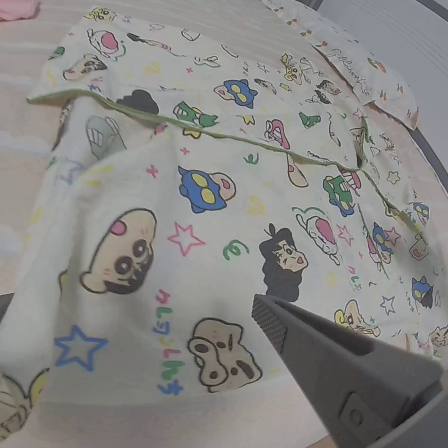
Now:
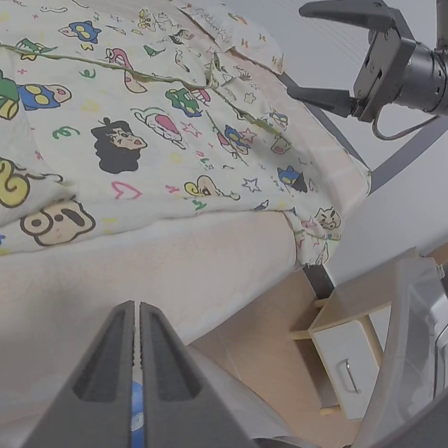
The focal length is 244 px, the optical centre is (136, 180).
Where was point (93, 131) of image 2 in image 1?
[261, 247]
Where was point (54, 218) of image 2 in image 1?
[230, 371]
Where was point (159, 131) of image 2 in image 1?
[319, 243]
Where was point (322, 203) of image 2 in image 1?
[440, 320]
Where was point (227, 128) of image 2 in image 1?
[375, 227]
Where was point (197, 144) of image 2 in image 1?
[349, 256]
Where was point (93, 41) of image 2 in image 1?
[250, 106]
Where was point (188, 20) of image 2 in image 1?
[325, 63]
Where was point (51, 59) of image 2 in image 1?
[215, 139]
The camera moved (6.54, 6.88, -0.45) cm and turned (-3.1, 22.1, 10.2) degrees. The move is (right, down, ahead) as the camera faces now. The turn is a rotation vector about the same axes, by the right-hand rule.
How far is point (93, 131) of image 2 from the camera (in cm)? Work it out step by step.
In image 1: (261, 247)
Lens distortion: too large to triangulate
Estimated depth: about 19.5 cm
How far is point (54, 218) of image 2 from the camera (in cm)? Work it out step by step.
In image 1: (230, 371)
Lens distortion: too large to triangulate
Estimated depth: about 12.9 cm
